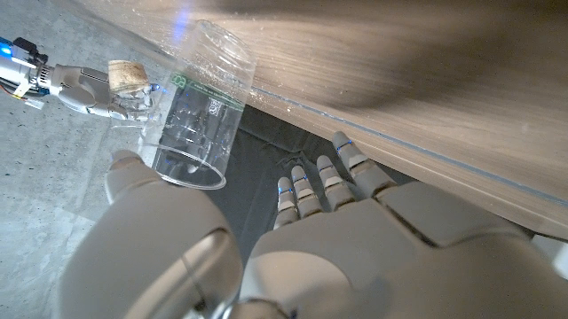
* **deeper object, pixel (x=468, y=32) vs pixel (x=201, y=110):** Pixel (x=201, y=110).
* **nearer the camera, pixel (x=489, y=69) or pixel (x=500, y=178):** Pixel (x=489, y=69).
* **pixel (x=233, y=154) distance to camera:** 73 cm.
* **pixel (x=508, y=147) depth from viewpoint:** 12 cm.
* **pixel (x=219, y=115) depth from viewpoint:** 18 cm.
* **distance from pixel (x=500, y=178) to pixel (x=489, y=69):** 17 cm.
